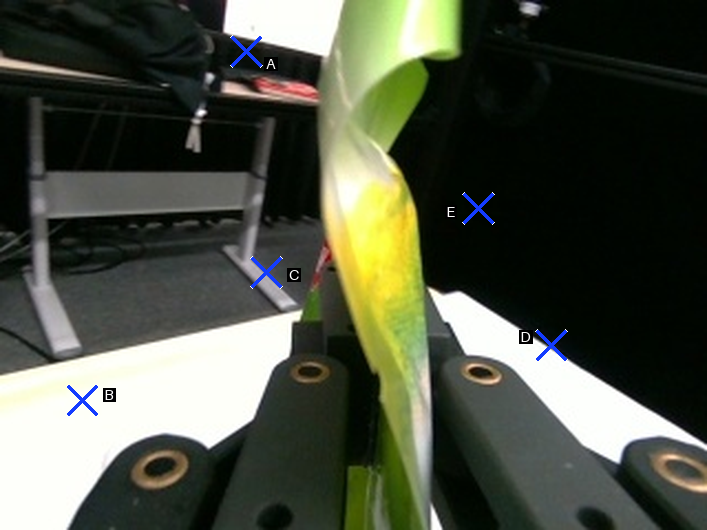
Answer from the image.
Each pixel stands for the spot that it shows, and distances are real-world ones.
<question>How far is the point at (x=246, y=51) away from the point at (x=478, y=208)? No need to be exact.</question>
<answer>roughly 0.9 metres</answer>
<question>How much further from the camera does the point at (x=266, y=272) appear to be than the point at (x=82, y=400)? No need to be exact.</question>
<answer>roughly 1.6 metres</answer>
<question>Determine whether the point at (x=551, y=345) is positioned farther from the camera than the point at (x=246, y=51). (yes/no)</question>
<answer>no</answer>
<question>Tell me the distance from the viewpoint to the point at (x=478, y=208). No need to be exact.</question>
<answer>roughly 1.5 metres</answer>
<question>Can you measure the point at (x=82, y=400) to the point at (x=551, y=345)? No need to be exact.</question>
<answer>roughly 1.3 metres</answer>
